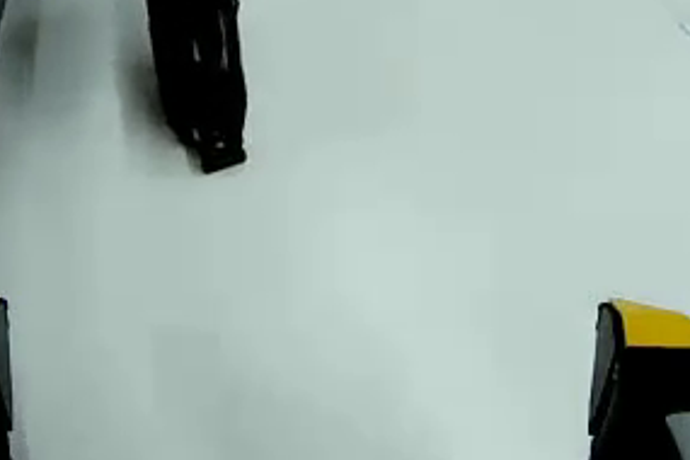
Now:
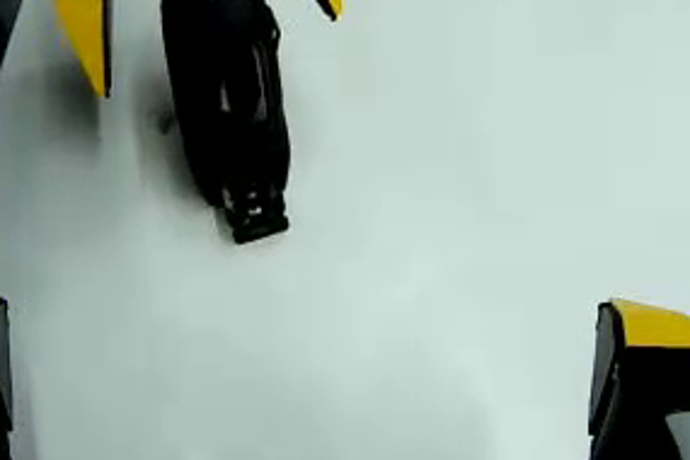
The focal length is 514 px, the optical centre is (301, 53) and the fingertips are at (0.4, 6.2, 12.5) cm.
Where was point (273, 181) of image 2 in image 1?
[233, 123]
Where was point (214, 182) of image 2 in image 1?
[184, 122]
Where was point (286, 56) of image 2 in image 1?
[247, 29]
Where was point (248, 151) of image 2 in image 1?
[213, 98]
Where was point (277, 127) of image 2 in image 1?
[236, 77]
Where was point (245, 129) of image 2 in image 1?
[211, 76]
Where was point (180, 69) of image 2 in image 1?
[159, 30]
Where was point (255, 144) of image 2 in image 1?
[219, 90]
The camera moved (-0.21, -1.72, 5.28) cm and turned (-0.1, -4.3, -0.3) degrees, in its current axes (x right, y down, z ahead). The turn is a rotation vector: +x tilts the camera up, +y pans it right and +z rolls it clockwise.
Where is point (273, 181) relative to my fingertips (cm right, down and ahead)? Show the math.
In image 1: (233, 123)
Lens distortion: small
Without the rotation = (233, 123) rotated by (0.1, 4.3, 0.3) degrees = (272, 121)
Parallax in y = 121 − 181 = -60 px
Pixels from centre = 121 − 53 = 68 px
Depth = (focal length × move down − pixels from centre × move ahead) ÷ parallax = (514 × (-1.72) − 68 × 5.28) ÷ (-60) = (-884.08 − 359.04) ÷ (-60) = -1243.12 ÷ (-60) = 20.7 cm
Right of the camera ≈ -1.2 cm
Down from the camera ≈ 5.3 cm
Offset = (right, down, depth) − fingertips = (-1.2, 5.3, 20.7) − (0.4, 6.2, 12.5) = (-1.6, -0.9, 8.2) cm
If I closed now, would that point be between the fingertips? no
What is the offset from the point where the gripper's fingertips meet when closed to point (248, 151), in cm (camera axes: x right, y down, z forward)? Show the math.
In image 1: (213, 98)
Lens distortion: small
Without the rotation = (213, 98) rotated by (0.1, 4.3, 0.3) degrees = (252, 96)
Parallax in y = 96 − 151 = -55 px
Pixels from centre = 96 − 53 = 43 px
Depth = (focal length × move down − pixels from centre × move ahead) ÷ parallax = (514 × (-1.72) − 43 × 5.28) ÷ (-55) = (-884.08 − 227.04) ÷ (-55) = -1111.12 ÷ (-55) = 20.2 cm
Right of the camera = (x − centre x) × depth ÷ focal length = (248 − 301) × 20.2 ÷ 514 = -2.1 cm
Down from the camera = (y − centre y) × depth ÷ focal length = (151 − 53) × 20.2 ÷ 514 = 3.9 cm
Offset = (right, down, depth) − fingertips = (-2.1, 3.9, 20.2) − (0.4, 6.2, 12.5) = (-2.5, -2.3, 7.7) cm
If I closed now, would that point be between the fingertips? no
